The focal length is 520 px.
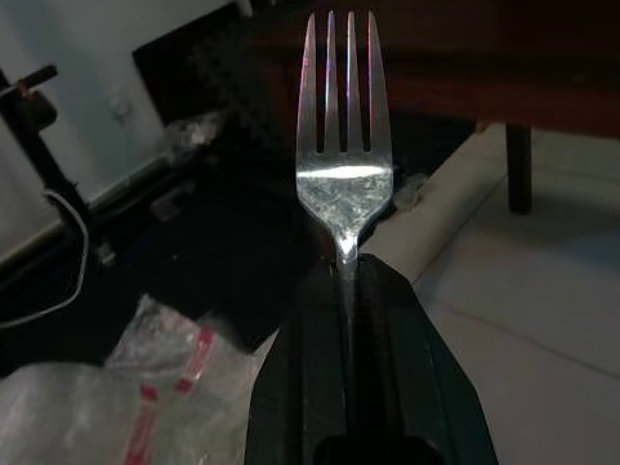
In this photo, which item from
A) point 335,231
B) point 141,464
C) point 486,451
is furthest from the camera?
point 141,464

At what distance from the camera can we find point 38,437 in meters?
0.718

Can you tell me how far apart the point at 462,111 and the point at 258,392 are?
0.501 m

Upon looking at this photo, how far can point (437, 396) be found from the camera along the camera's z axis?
0.073 meters

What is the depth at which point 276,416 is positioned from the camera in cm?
7.2

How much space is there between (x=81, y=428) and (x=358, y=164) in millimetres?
783

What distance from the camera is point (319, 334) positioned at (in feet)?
0.271

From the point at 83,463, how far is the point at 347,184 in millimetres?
790

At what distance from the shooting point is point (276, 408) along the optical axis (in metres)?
0.073

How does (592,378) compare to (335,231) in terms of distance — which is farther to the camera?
(592,378)

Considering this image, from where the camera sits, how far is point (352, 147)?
0.387ft

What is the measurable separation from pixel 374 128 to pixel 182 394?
0.970 metres

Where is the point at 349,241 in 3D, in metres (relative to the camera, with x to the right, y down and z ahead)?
(0.008, 0.002, 0.109)

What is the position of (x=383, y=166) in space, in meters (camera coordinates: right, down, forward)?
(0.016, -0.015, 0.118)

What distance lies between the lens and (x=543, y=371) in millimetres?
972

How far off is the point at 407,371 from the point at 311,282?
0.095 ft

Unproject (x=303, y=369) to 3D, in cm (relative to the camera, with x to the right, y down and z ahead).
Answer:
(-0.1, 1.9, 7.7)

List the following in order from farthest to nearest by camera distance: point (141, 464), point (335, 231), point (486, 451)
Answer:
point (141, 464) → point (335, 231) → point (486, 451)

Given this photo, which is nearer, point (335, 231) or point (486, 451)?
point (486, 451)

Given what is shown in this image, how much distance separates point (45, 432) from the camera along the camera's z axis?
2.383 ft

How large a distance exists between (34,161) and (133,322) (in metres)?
0.535

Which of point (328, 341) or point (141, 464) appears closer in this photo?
point (328, 341)

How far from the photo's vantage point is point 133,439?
2.667 feet
